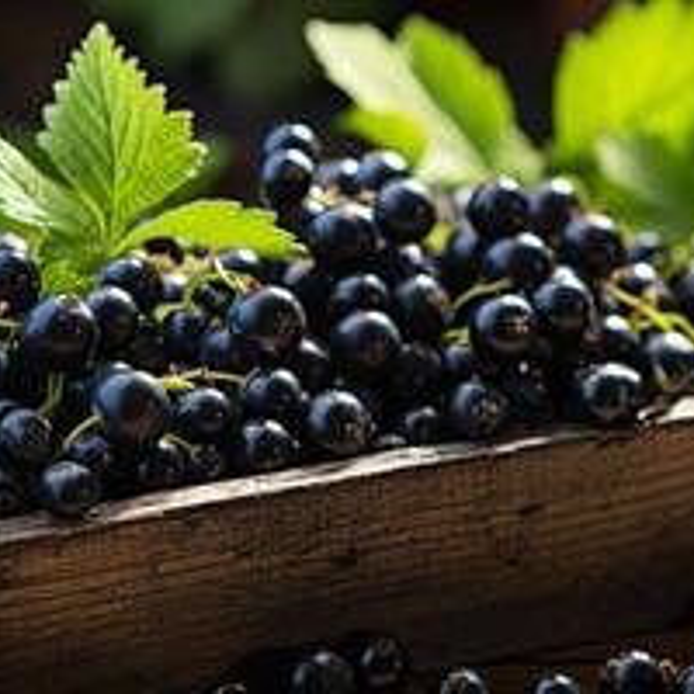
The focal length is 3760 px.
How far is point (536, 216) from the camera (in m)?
0.866
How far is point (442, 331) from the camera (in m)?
0.832
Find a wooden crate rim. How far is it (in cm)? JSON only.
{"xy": [248, 487], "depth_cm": 77.8}
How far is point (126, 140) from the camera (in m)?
0.796
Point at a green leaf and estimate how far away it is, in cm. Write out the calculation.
Position in the image: (116, 137)
Edge pixels: (85, 39), (144, 213)
Apparent size = √((144 - 85)² + (213 - 39)²) = 184 px
Real size ≈ 3.9 cm
Depth = focal length × real size / apparent size = 3760 × 3.9 / 184 = 79.7 cm
